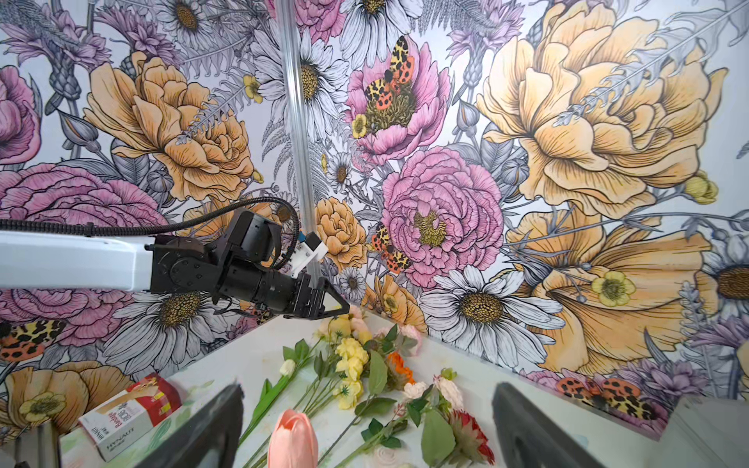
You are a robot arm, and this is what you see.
- From this vantage point, how far off is the salmon-pink tulip at (292, 447)?
A: 7.1 inches
B: 3.4 inches
- A
- So is the salmon-pink tulip at (292, 447) left of the fingers, or right of them?
A: right
B: left
- B
